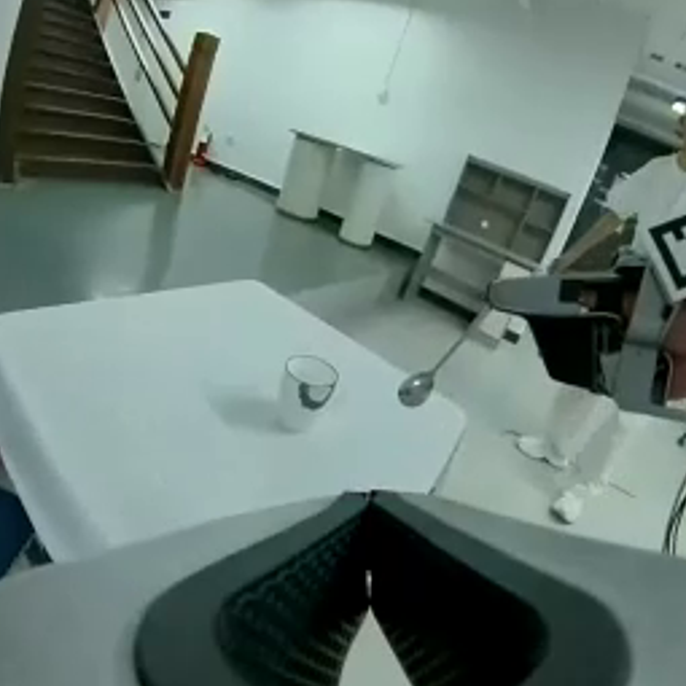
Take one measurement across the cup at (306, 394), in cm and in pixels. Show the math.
Actual size ≈ 10.7 cm
Endpoints: (302, 428), (312, 356)
Size in pixels = √((312 - 302)² + (428 - 356)²) = 73 px
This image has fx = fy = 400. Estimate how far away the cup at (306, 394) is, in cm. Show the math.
Distance = focal length × actual size / size in pixels = 400 × 10.7 / 73 = 58.6 cm
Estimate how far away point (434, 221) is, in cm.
328.7
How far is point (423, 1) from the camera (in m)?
3.127
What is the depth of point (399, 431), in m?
0.671
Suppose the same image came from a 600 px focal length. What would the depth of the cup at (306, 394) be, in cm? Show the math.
Distance = focal length × actual size / size in pixels = 600 × 10.7 / 73 = 87.9 cm
